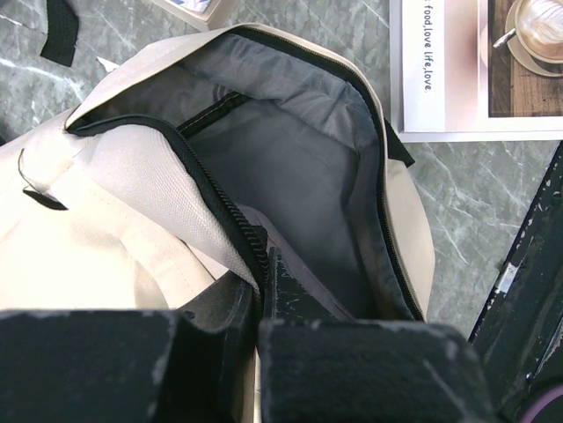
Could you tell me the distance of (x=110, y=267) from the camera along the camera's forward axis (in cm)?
22.8

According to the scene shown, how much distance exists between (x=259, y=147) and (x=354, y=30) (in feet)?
0.464

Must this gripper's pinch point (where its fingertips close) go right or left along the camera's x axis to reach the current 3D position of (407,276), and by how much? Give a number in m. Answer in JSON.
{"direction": "right", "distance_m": 0.098}

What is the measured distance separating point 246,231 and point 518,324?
1.036ft

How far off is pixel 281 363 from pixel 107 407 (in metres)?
0.015

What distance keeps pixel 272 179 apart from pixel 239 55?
10.5 centimetres

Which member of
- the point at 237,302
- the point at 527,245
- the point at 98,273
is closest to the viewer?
the point at 237,302

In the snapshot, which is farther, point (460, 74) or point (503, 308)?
point (503, 308)

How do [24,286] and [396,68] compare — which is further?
[396,68]

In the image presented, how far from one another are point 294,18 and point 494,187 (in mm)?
242

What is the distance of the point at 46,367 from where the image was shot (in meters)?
0.031

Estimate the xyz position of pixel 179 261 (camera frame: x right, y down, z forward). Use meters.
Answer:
(-0.059, 0.028, 0.202)

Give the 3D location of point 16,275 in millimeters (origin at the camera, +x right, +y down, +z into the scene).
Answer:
(-193, 45, 249)

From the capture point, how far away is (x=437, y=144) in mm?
315

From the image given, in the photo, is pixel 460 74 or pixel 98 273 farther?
pixel 460 74

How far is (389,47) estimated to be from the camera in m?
0.316

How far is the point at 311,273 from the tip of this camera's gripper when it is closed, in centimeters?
16.7

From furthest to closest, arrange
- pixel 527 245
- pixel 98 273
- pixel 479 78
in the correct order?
pixel 527 245
pixel 479 78
pixel 98 273

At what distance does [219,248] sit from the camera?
11.2cm

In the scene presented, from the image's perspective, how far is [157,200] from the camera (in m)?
0.132

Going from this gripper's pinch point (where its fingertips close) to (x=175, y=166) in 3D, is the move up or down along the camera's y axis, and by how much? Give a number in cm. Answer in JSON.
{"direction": "up", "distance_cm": 3.5}

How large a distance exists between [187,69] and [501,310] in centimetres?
34.5

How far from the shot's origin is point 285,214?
0.310 m

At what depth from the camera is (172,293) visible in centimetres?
20.9

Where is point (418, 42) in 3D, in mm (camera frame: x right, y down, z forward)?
(110, -136, 271)

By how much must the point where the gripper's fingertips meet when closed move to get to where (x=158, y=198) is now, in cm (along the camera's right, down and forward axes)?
(-4.1, -2.3, -1.8)

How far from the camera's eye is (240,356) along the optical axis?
0.067 metres
